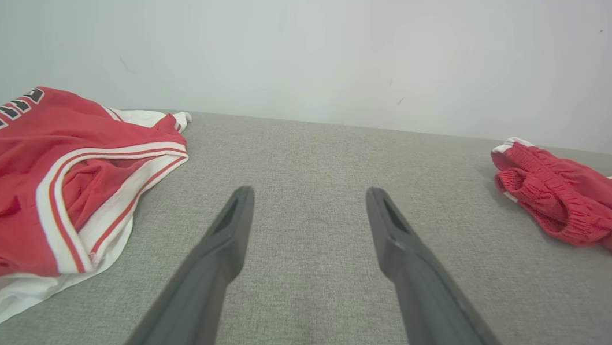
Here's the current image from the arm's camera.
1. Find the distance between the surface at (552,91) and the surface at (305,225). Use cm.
72.0 centimeters
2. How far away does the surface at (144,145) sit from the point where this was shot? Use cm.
29.8 centimeters
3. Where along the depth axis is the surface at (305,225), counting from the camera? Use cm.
24.1 centimeters
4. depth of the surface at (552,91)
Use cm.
63.3 centimeters
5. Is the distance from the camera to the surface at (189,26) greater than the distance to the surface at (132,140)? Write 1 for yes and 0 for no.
1
